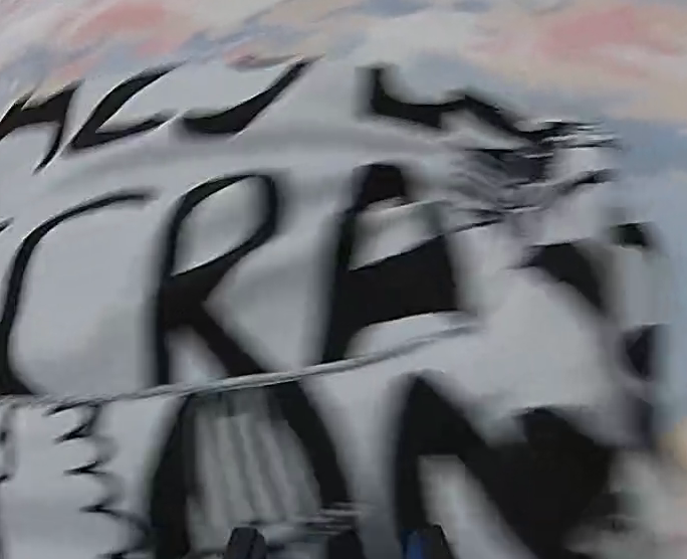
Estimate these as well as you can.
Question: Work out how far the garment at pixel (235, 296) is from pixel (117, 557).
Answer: 83 millimeters.

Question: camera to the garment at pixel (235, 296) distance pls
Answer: 181 millimeters.

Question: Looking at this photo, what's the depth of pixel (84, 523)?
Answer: 135 millimeters.

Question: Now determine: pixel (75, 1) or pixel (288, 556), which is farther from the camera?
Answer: Pixel (75, 1).

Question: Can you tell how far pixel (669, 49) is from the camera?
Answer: 329 millimeters.

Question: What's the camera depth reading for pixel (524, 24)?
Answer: 381 millimeters.

